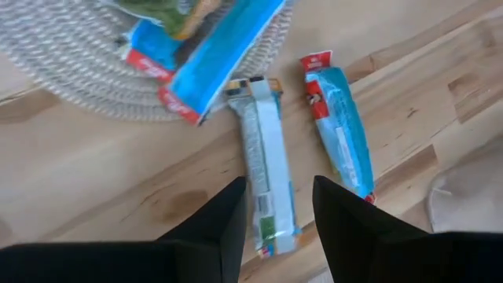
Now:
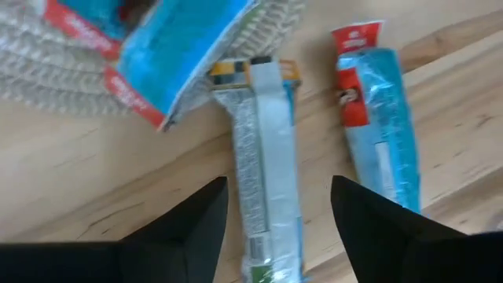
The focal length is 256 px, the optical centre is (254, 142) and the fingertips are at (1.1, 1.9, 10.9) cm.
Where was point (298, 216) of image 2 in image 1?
[289, 181]
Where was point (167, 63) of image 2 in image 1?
[202, 83]
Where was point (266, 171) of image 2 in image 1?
[266, 149]
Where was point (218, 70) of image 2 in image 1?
[230, 86]
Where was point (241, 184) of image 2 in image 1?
[249, 159]
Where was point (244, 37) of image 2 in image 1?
[244, 65]
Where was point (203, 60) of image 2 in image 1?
[225, 80]
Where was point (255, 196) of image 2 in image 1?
[260, 167]
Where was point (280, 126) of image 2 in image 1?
[272, 120]
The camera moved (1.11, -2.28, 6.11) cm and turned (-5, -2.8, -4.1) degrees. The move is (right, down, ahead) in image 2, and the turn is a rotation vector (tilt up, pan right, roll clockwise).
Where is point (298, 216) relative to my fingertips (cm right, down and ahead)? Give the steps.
In image 1: (289, 181)
Lens distortion: small
Corrected for the turn = (289, 181) rotated by (5, 2.8, 4.1) degrees = (299, 161)
Shift in y = 161 − 216 = -55 px
Pixels from centre = 161 − 142 = 19 px
Depth = (focal length × move down − pixels from centre × move ahead) / shift = (256 × (-2.28) − 19 × 6.11) / (-55) = (-583.68 − 116.09) / (-55) = -699.77 / (-55) = 12.7 cm
Right of the camera = (x − centre x) × depth / focal length = (298 − 254) × 12.7 / 256 = 2.2 cm
Down from the camera = (y − centre y) × depth / focal length = (216 − 142) × 12.7 / 256 = 3.7 cm
From the fingertips = (right, down, depth) − fingertips = (2.2, 3.7, 12.7) − (1.1, 1.9, 10.9) = (1.1, 1.8, 1.8) cm
If I closed now, would that point be between the fingertips? no
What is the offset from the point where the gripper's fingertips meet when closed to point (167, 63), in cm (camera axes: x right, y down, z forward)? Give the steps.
In image 1: (202, 83)
Lens distortion: small
Corrected for the turn = (202, 83) rotated by (5, 2.8, 4.1) degrees = (219, 56)
Shift in x = 219 − 167 = 52 px
Pixels from centre = 219 − 254 = -35 px
Depth = (focal length × move right − pixels from centre × move ahead) / shift = (256 × 1.11 − (-35) × 6.11) / 52 = (284.16 − (-213.85)) / 52 = 498.01 / 52 = 9.6 cm
Right of the camera = (x − centre x) × depth / focal length = (167 − 254) × 9.6 / 256 = -3.3 cm
Down from the camera = (y − centre y) × depth / focal length = (63 − 142) × 9.6 / 256 = -3.0 cm
From the fingertips = (right, down, depth) − fingertips = (-3.3, -3.0, 9.6) − (1.1, 1.9, 10.9) = (-4.4, -4.9, -1.3) cm
If I closed now, would that point be between the fingertips? no
